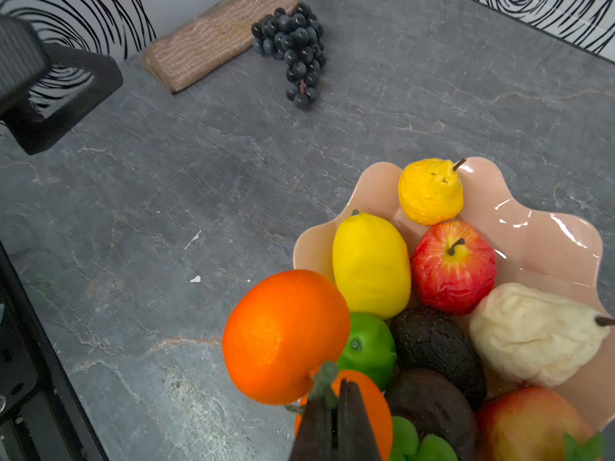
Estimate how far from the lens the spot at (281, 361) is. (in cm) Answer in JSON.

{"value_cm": 8.5}

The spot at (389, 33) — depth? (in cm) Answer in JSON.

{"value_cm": 43.1}

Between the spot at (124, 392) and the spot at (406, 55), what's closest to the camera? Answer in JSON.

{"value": "spot at (124, 392)"}

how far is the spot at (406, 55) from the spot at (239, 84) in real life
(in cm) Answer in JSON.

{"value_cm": 24.7}

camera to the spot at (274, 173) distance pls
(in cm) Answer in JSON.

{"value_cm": 34.8}

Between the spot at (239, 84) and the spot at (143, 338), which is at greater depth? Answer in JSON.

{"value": "spot at (239, 84)"}

